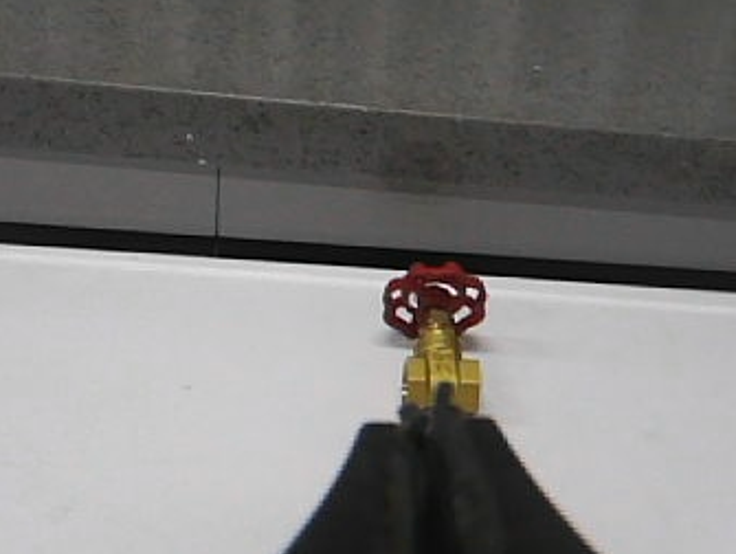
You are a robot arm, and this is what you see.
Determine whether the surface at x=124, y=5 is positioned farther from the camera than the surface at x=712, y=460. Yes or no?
Yes.
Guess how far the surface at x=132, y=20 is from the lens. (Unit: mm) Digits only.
628
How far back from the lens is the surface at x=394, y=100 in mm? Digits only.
562
